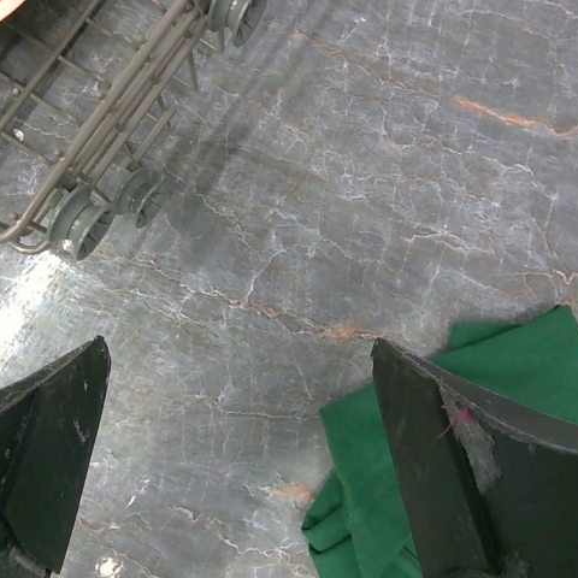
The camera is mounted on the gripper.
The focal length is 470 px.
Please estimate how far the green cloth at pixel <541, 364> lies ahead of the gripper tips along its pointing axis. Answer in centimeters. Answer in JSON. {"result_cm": 6.5}
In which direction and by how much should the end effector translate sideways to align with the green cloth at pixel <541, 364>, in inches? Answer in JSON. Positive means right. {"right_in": 7.0}
